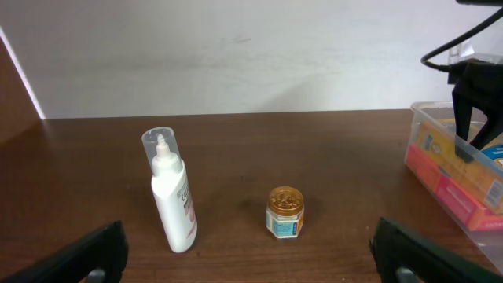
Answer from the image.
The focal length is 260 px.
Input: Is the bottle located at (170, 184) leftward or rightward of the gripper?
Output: Left
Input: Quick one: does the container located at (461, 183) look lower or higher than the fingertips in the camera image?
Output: Higher
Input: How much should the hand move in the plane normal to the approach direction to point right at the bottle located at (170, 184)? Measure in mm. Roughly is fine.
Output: Left 77 millimetres, then down 69 millimetres
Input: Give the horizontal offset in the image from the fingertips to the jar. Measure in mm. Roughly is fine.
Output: Right 37 millimetres
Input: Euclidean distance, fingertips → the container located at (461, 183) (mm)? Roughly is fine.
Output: 324 millimetres
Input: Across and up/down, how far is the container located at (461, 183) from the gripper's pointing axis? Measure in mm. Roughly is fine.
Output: Right 250 millimetres, then down 105 millimetres
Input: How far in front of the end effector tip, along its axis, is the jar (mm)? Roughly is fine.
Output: 152 millimetres
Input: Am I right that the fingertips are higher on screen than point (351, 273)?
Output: Yes
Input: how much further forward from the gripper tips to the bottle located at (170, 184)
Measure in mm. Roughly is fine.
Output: 127 millimetres
